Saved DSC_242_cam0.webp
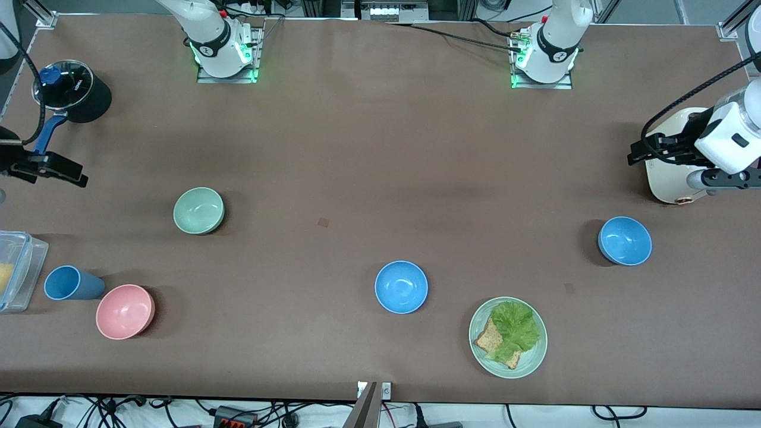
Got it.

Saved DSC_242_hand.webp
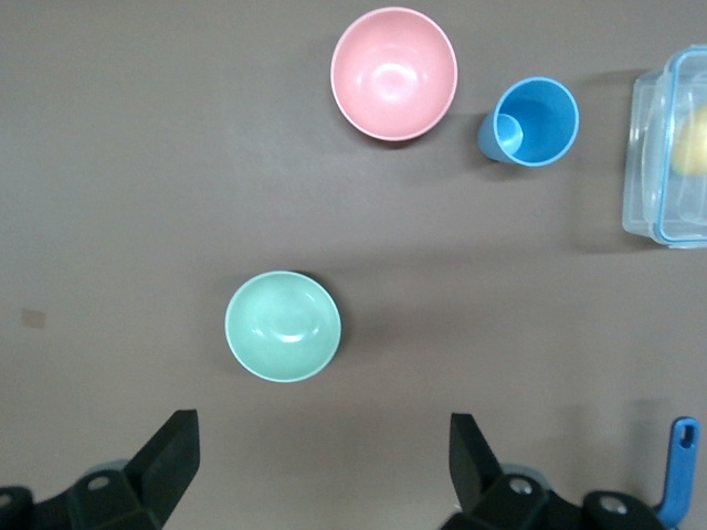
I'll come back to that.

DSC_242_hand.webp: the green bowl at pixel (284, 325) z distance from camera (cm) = 54.6
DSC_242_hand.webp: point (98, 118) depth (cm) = 51.0
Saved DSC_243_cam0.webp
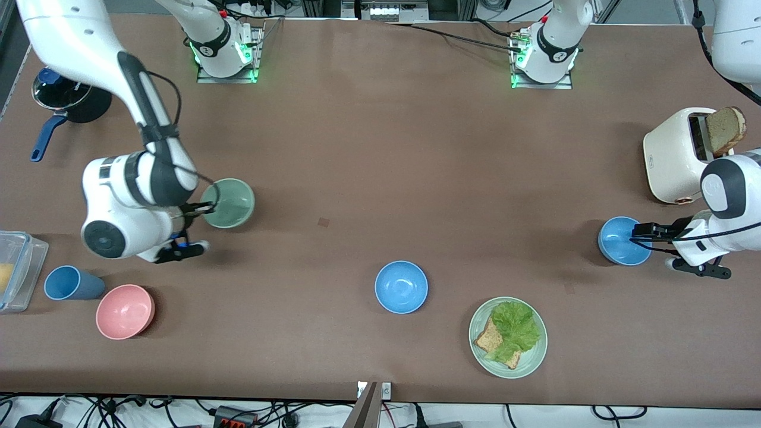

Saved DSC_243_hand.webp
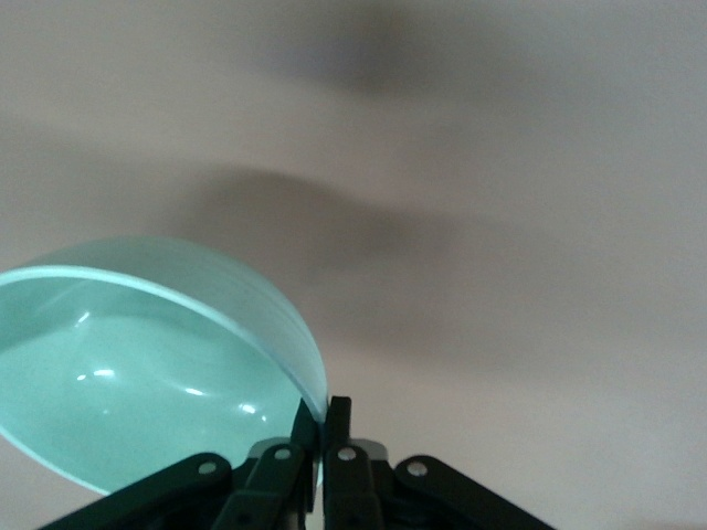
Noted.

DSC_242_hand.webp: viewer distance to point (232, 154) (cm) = 51.8
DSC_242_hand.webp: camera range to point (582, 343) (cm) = 55.9
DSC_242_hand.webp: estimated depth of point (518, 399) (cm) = 57.0
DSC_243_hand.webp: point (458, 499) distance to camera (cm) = 9.7
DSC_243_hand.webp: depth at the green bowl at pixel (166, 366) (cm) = 18.9
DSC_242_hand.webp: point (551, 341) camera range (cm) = 55.8
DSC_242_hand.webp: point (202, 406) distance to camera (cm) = 57.0
